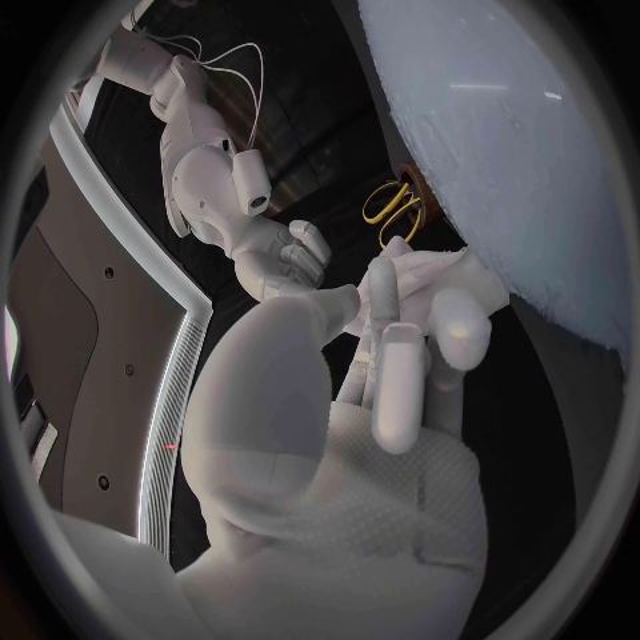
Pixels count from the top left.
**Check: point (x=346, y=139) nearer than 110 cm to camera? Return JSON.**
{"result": true}

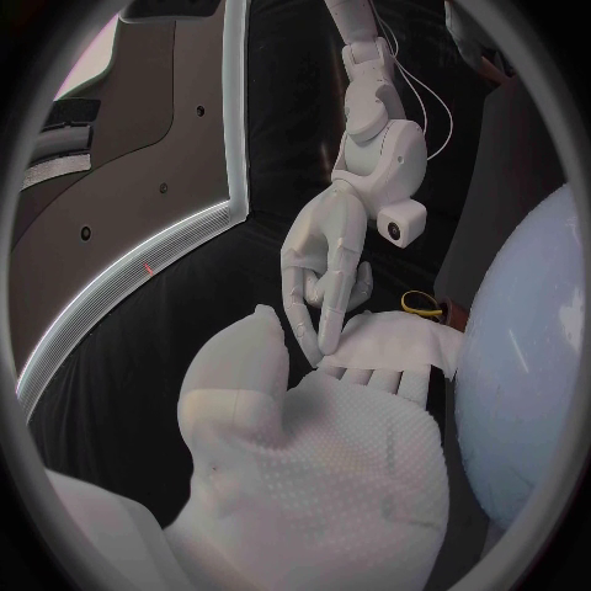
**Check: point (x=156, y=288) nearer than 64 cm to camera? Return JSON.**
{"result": false}

